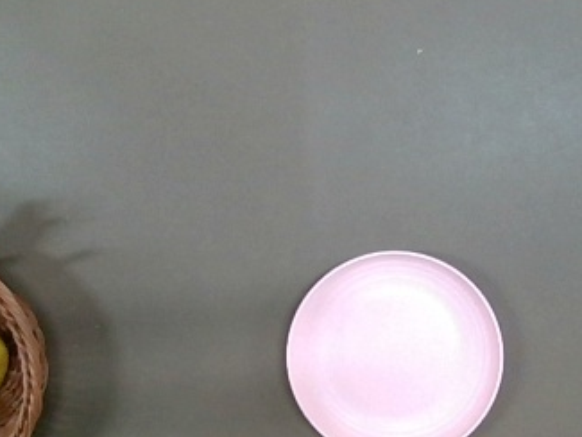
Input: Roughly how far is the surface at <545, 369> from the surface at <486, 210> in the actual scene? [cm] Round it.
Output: 16 cm
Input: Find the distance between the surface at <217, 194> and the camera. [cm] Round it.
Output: 66 cm
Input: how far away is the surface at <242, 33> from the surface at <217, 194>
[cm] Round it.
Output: 15 cm
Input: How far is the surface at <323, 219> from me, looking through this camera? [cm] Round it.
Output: 64 cm
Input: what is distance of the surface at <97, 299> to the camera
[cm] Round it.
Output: 68 cm
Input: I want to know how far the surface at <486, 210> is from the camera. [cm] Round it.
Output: 62 cm
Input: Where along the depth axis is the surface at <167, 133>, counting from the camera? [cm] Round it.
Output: 66 cm
